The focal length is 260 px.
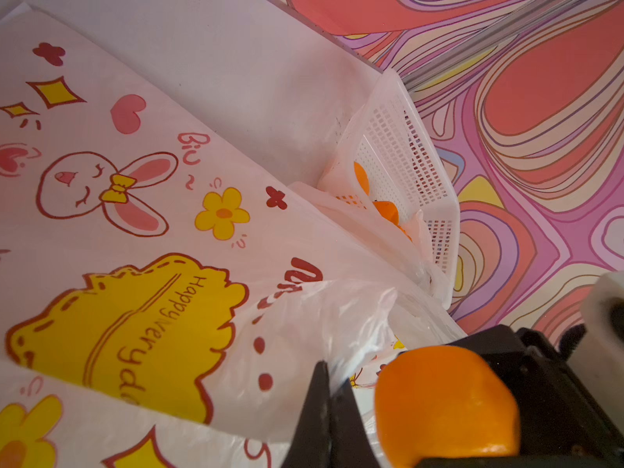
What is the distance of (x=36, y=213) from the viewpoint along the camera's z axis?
6.44 inches

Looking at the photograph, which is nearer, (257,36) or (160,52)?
(160,52)

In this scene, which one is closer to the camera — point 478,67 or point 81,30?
point 81,30

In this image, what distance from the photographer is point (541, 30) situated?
0.536 m

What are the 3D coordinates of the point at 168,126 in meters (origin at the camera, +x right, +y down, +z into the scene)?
(-0.113, -0.080, 0.212)

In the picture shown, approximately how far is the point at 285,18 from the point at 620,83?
2.077 ft

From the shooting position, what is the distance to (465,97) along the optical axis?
65.0cm

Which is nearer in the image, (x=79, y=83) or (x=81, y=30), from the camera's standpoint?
(x=79, y=83)

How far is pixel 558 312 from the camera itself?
21.41 inches

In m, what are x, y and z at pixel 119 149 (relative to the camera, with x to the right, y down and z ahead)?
(-0.138, -0.057, 0.196)

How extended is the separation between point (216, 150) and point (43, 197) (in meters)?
0.107

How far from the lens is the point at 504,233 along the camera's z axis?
23.79 inches

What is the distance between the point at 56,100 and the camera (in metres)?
0.200

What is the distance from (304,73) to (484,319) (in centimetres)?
67.9

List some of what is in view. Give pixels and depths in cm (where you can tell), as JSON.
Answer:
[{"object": "bag", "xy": [161, 127], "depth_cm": 21.0}, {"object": "rabbit", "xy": [84, 186], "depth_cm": 18.0}, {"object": "yellow label", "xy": [132, 324]}]

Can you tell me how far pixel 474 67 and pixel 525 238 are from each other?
1.357 feet

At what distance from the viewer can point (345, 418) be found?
0.224ft

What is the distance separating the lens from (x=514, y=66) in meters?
0.573
